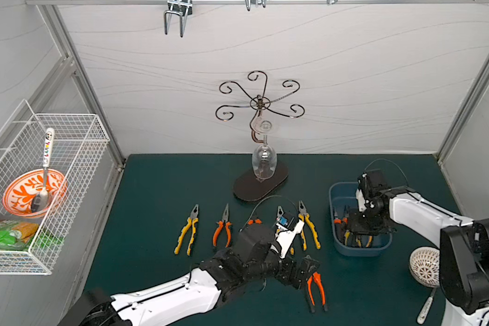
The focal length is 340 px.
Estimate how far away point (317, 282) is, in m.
0.92
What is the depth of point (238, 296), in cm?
63.5
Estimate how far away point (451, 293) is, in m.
0.55
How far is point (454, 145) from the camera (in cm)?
121.1
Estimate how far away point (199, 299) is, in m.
0.56
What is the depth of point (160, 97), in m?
1.07
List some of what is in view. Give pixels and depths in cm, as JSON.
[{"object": "yellow pliers", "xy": [192, 221], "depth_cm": 104.3}, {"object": "clear wine glass", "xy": [263, 161], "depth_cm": 97.7}, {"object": "dark oval stand base", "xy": [248, 189], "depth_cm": 112.0}]
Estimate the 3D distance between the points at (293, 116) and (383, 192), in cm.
30.6
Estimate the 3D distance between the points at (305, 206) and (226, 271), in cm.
50.0
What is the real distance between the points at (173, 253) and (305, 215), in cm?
41.5
